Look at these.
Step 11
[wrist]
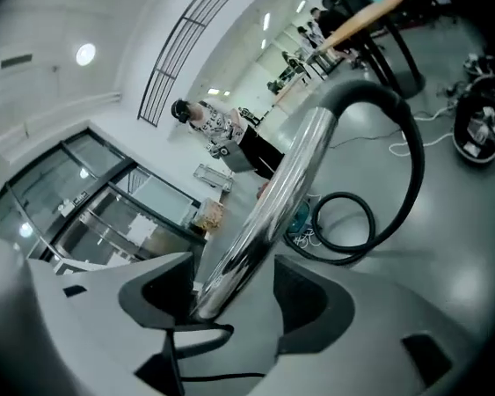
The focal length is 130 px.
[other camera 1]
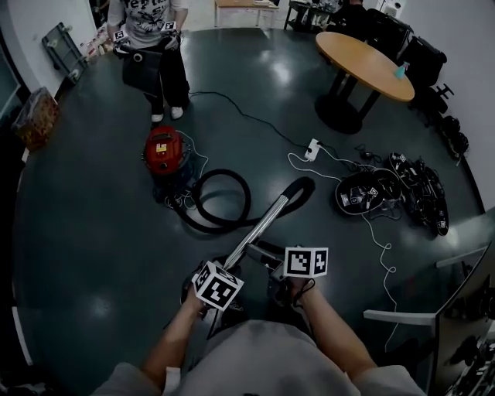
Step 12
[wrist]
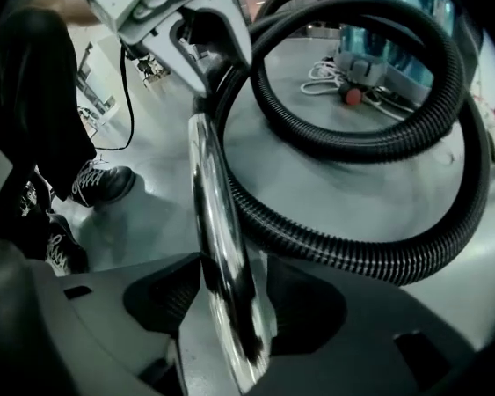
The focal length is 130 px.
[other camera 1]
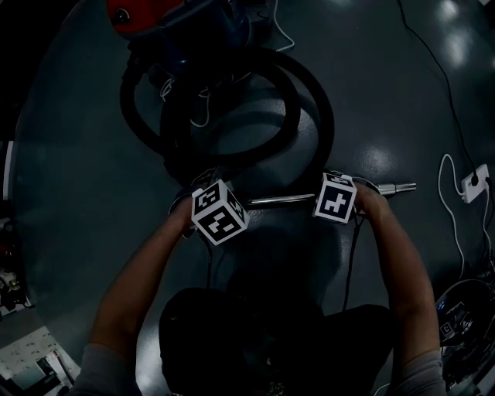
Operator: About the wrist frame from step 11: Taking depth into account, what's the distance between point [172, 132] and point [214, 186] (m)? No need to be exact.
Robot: Roughly 2.2m.
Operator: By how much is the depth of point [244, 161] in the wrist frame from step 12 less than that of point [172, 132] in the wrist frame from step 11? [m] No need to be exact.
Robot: 3.2m.
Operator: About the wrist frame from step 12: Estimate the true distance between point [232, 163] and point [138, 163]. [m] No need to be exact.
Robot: Roughly 0.3m.
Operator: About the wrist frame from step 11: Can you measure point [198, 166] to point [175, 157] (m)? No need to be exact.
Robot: Roughly 0.7m.
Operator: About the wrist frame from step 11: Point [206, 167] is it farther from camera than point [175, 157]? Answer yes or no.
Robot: Yes.
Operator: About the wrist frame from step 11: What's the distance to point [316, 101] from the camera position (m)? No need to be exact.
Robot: Roughly 2.1m.
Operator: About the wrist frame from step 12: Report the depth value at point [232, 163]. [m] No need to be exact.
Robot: Roughly 0.2m.
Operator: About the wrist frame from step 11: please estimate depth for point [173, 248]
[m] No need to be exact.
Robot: Roughly 2.3m.
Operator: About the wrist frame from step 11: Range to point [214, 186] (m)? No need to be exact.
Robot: Roughly 3.7m.
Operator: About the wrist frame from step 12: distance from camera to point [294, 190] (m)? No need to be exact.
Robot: Roughly 0.2m.
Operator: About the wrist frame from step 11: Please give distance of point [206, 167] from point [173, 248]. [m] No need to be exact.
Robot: Roughly 2.4m.
